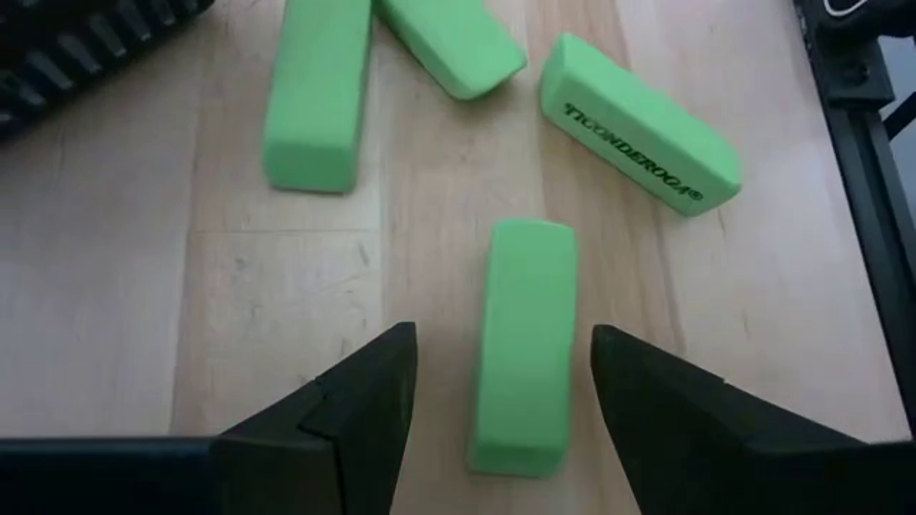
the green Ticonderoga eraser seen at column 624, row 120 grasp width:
2.1 centimetres
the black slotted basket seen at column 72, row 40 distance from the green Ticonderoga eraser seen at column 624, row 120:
12.4 centimetres
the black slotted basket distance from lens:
9.6 centimetres
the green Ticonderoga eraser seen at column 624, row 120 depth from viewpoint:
11.4 centimetres
